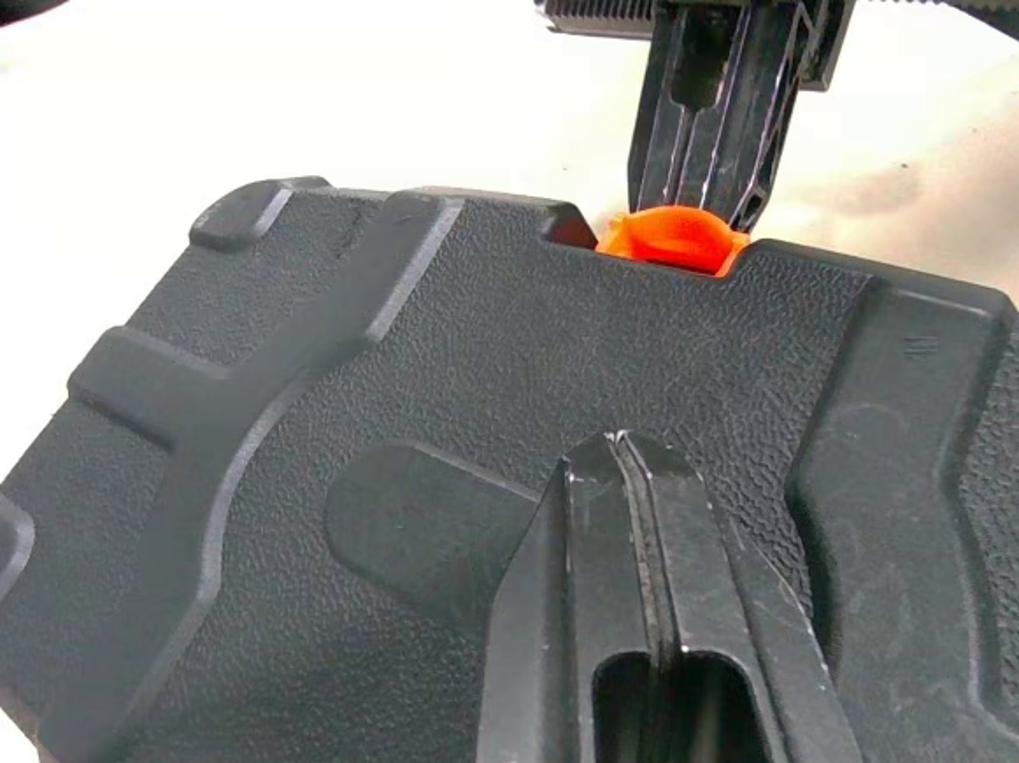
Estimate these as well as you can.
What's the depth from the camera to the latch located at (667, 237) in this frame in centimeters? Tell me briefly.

Around 14.4cm.

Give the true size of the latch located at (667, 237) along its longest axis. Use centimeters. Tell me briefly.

Somewhere around 3.0cm.

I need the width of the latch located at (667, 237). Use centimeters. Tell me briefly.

Around 1.2cm, I'd say.

